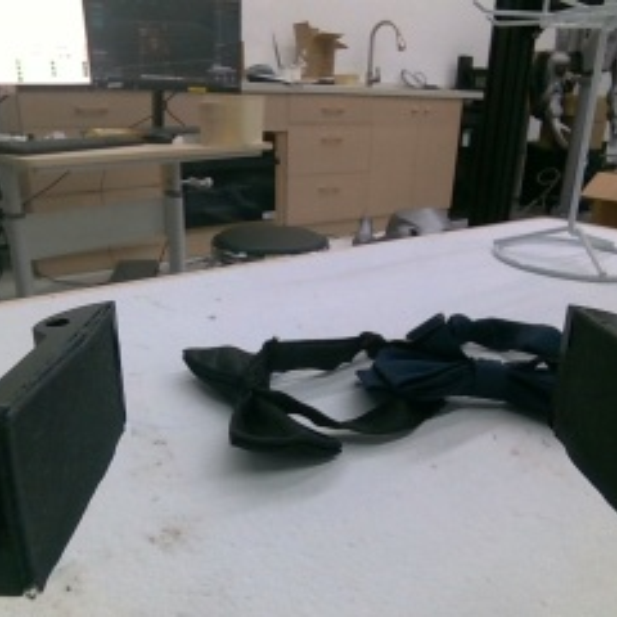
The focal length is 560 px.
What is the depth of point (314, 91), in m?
2.893
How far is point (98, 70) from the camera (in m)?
1.738
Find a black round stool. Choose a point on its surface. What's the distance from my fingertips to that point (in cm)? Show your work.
Where the fingertips would meet: pixel (330, 345), depth ≈ 11.4 cm
Black round stool: pixel (250, 240), depth ≈ 148.6 cm
Ahead = object depth - fingertip depth = 148.6 - 11.4 = 137.2 cm
Right of the fingertips ≈ -9.6 cm
Down from the fingertips ≈ -18.8 cm
Distance = √(ahead² + right² + down²) = √(137.2² + (-9.6)² + (-18.8)²) = 138.8 cm
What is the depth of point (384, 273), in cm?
46.3
